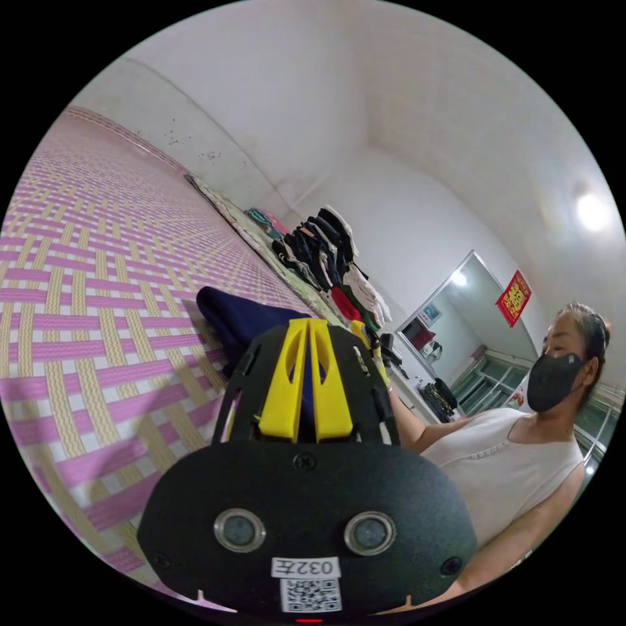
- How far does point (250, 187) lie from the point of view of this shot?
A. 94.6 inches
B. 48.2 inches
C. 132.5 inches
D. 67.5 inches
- D
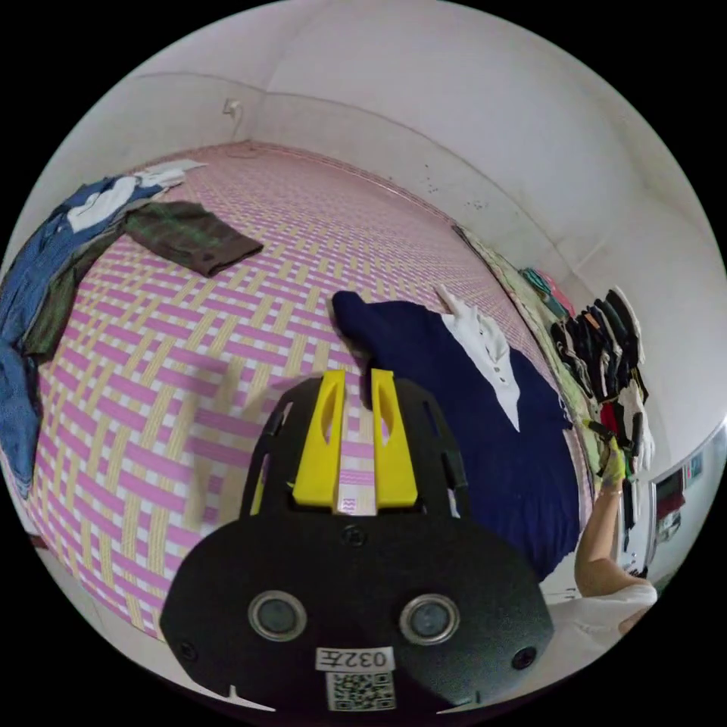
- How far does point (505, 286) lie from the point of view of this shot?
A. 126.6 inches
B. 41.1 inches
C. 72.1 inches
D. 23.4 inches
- B
